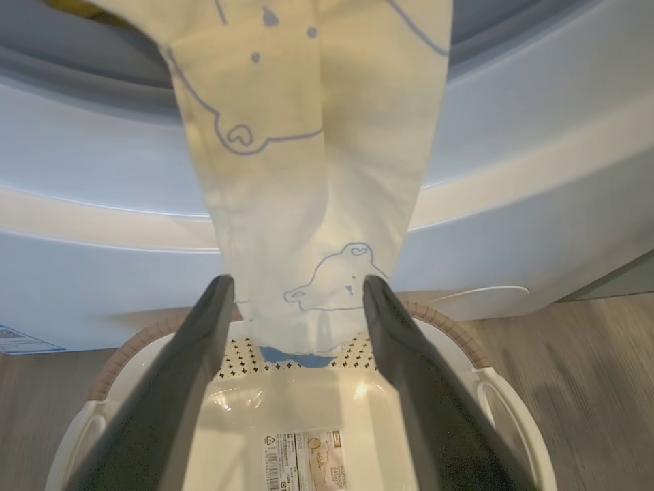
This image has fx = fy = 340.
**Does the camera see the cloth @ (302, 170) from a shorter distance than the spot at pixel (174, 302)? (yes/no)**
Yes.

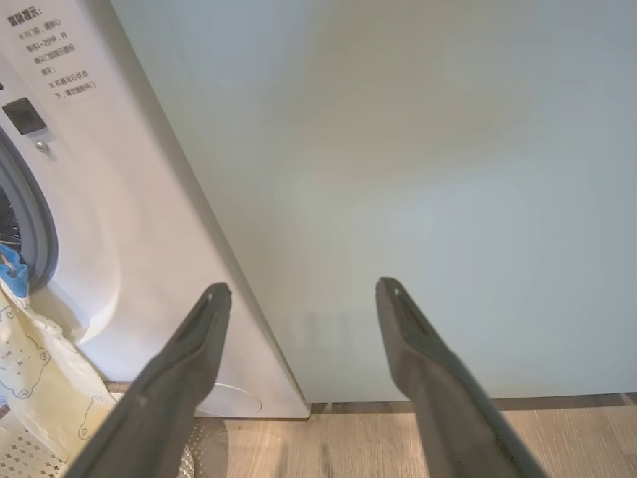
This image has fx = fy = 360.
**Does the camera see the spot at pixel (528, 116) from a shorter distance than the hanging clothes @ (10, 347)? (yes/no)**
Yes.

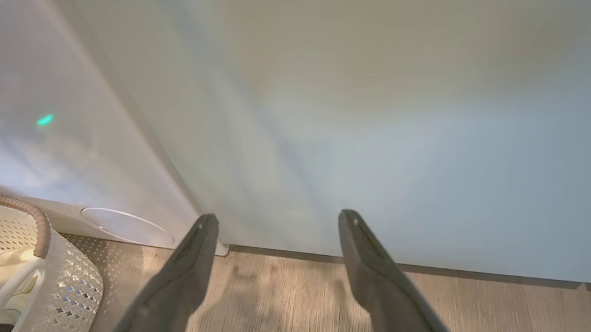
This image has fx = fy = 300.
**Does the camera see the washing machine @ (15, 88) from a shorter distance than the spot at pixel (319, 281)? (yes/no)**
Yes.

